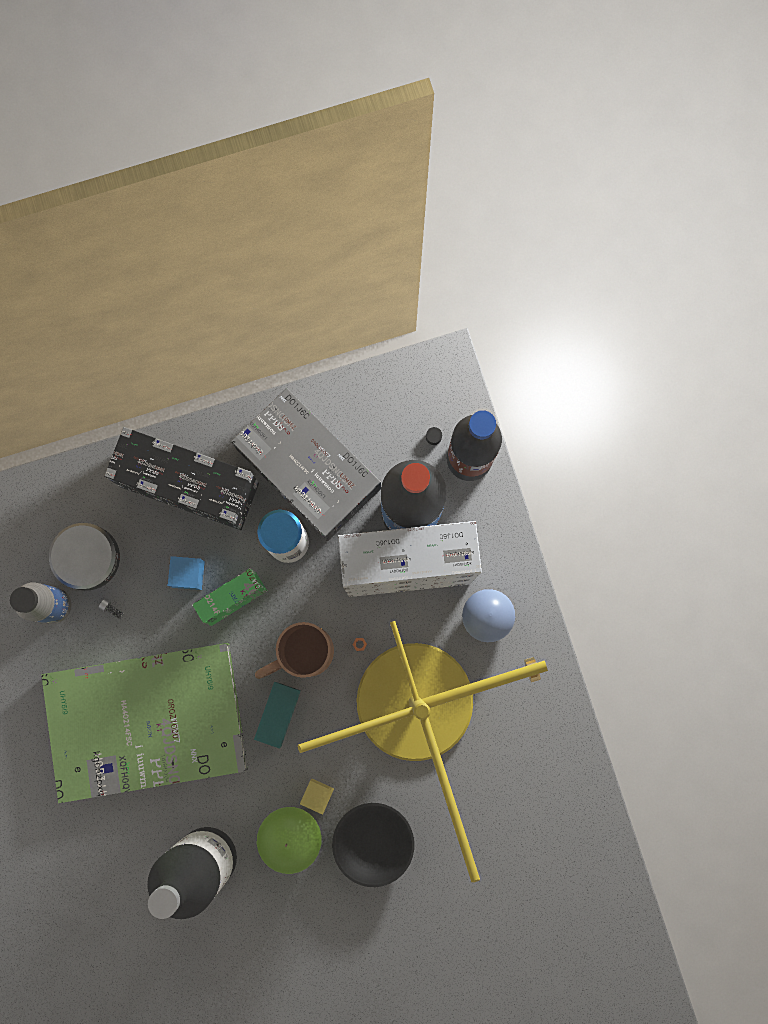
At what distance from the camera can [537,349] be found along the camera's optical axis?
236.8 centimetres

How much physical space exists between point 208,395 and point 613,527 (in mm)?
818

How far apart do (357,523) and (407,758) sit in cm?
30.7

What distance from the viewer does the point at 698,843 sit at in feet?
7.374

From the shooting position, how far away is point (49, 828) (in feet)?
5.054

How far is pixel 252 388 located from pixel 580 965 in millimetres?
1267

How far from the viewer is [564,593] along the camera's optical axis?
230.7 centimetres

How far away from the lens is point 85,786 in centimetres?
152.1

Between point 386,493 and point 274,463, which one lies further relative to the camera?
point 274,463

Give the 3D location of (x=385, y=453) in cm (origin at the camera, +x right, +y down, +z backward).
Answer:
(0.2, -7.7, -160.0)

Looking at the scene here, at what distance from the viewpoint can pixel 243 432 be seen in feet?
5.055

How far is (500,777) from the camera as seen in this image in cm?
154.6

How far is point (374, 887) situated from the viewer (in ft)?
5.018

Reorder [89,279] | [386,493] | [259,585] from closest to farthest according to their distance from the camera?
1. [386,493]
2. [259,585]
3. [89,279]

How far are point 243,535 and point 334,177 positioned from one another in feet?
1.543

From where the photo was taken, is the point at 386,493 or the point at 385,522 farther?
the point at 385,522

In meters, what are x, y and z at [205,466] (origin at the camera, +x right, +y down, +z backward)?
(-0.220, -0.056, -1.502)

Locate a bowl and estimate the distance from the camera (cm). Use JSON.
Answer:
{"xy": [373, 845], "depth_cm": 153.2}
